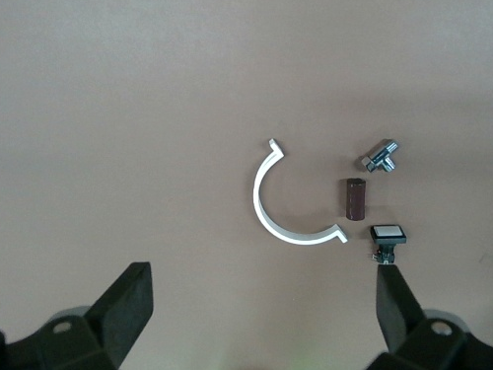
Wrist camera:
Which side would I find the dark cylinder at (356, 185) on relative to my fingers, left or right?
Right for the dark cylinder at (356, 185).
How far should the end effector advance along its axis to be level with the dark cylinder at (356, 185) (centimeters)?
41.6 cm forward.
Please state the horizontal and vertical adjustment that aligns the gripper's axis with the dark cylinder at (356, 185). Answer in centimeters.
Shift 11.4 cm right and 4.2 cm down.
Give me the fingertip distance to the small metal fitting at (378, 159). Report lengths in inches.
It's 17.4 in.
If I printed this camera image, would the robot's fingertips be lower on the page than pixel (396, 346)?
No.
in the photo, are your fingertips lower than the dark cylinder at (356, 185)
Yes.
